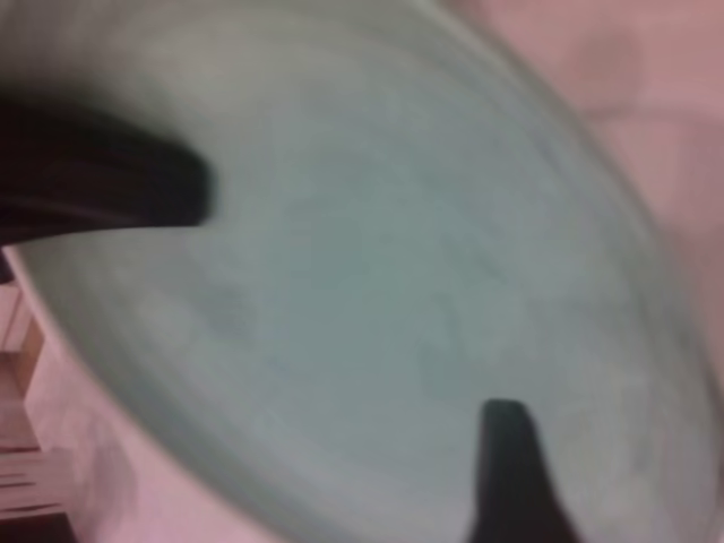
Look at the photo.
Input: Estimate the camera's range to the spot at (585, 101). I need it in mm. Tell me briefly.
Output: Approximately 254 mm.
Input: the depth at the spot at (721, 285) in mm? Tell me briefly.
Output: Somewhere near 217 mm.
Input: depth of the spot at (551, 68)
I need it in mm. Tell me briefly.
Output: Roughly 265 mm from the viewpoint.
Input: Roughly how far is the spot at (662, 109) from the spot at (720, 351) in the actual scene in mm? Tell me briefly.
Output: Close to 82 mm.
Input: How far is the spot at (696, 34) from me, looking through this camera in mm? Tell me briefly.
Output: Roughly 226 mm.
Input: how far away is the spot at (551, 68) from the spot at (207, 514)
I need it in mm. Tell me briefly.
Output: Just about 312 mm.
